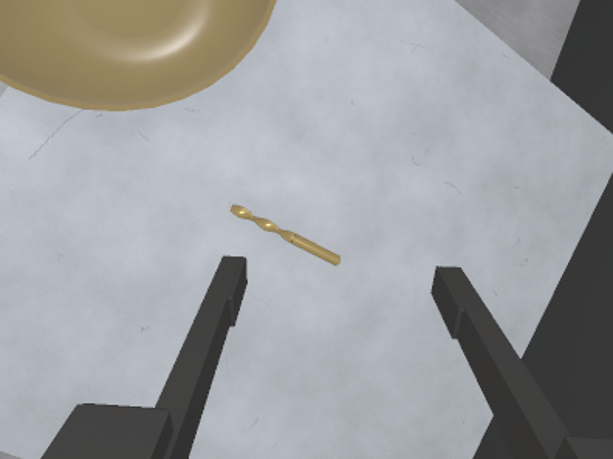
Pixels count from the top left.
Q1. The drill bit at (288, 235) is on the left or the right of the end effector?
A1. left

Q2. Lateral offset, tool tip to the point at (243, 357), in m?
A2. left by 0.054

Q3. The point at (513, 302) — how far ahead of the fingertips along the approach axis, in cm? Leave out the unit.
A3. 14.5

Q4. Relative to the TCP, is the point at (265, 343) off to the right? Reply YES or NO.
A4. NO.

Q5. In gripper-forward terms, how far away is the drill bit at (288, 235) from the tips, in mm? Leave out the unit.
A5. 112

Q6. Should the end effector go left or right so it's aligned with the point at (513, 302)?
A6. right

